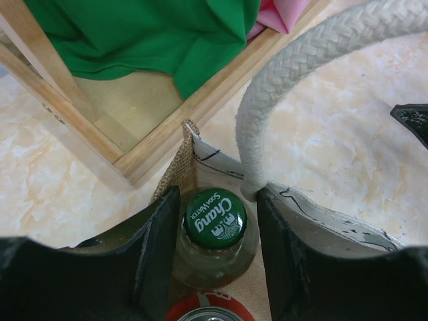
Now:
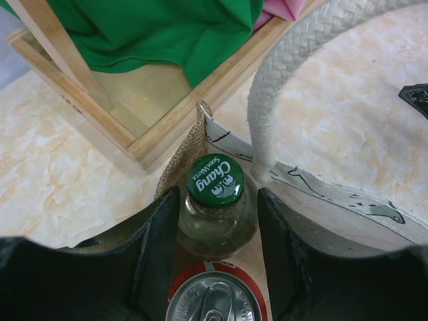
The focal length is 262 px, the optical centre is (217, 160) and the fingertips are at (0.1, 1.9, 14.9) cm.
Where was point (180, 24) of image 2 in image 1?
[170, 32]
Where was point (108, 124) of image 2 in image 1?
[93, 137]
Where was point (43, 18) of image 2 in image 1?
[22, 25]
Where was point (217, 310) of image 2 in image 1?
out of view
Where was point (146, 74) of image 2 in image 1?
[134, 82]
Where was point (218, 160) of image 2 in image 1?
[218, 197]
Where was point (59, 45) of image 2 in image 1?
[41, 53]
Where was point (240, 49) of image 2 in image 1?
[233, 61]
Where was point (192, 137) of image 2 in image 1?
[180, 158]
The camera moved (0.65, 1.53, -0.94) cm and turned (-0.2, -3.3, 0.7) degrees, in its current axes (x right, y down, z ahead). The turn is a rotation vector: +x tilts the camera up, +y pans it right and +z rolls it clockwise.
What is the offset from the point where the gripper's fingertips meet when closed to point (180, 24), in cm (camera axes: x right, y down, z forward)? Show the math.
In image 1: (170, 32)
Lens distortion: small
Without the rotation = (170, 32) rotated by (0.2, 3.3, -0.7) degrees = (184, 32)
Parallax in y = 32 - 24 = 8 px, too small to triangulate
Depth by eye ~ 32.2 cm
Right of the camera ~ -4.6 cm
Down from the camera ~ -16.9 cm
Offset = (right, down, depth) - fingertips = (-4.6, -16.9, 32.2) - (0.1, 1.9, 14.9) = (-4.7, -18.8, 17.3) cm
Between the fingers? no
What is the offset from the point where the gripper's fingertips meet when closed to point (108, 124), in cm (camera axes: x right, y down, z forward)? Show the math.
In image 1: (93, 137)
Lens distortion: small
Without the rotation = (93, 137) rotated by (0.2, 3.3, -0.7) degrees = (111, 138)
Parallax in y = 138 - 124 = 14 px
Pixels from centre = 138 - 160 = -22 px
Depth = (focal length * move down - pixels from centre * move ahead) / parallax = (262 * 1.53 - (-22) * (-0.94)) / 14 = (400.86 - 20.68) / 14 = 380.18 / 14 = 27.2 cm
Right of the camera = (x - centre x) * depth / focal length = (108 - 217) * 27.2 / 262 = -11.3 cm
Down from the camera = (y - centre y) * depth / focal length = (124 - 160) * 27.2 / 262 = -3.7 cm
Offset = (right, down, depth) - fingertips = (-11.3, -3.7, 27.2) - (0.1, 1.9, 14.9) = (-11.4, -5.6, 12.3) cm
Between the fingers? no
